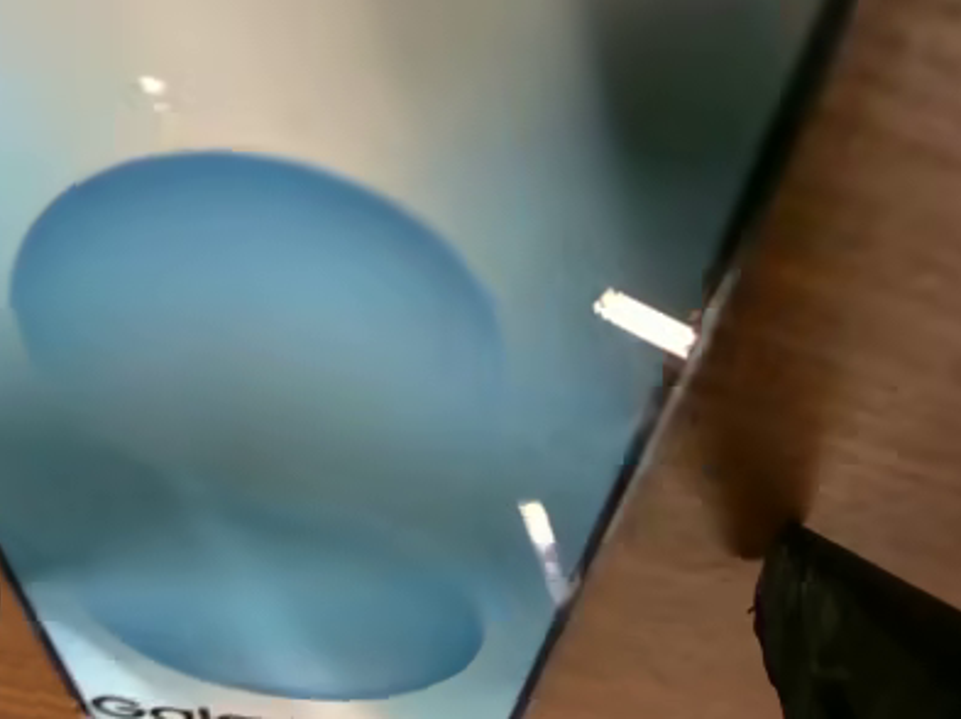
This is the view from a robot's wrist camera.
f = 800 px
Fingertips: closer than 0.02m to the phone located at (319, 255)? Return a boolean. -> False
